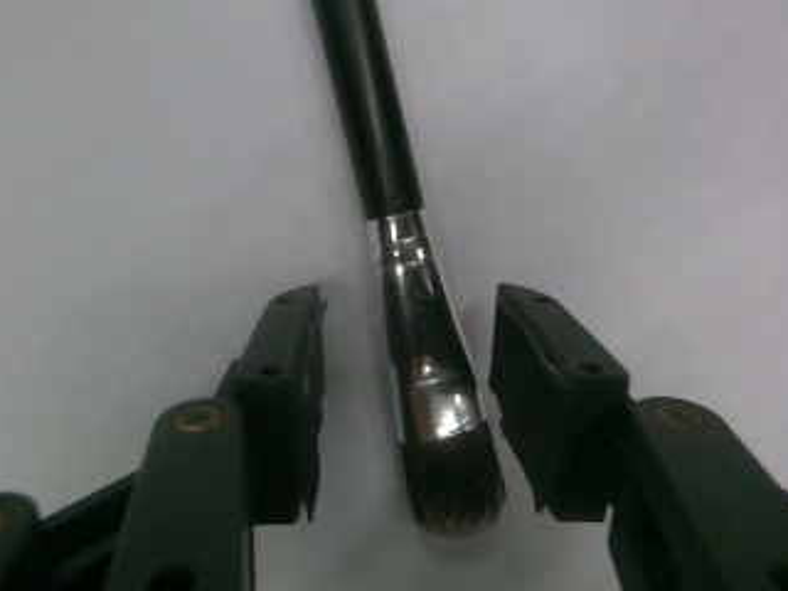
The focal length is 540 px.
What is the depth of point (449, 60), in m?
0.112
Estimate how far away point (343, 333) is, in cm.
11.5
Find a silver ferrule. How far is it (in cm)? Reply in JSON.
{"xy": [442, 412], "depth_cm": 8.9}
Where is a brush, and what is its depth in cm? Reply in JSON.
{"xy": [454, 474], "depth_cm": 9.1}
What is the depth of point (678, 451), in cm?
6.0
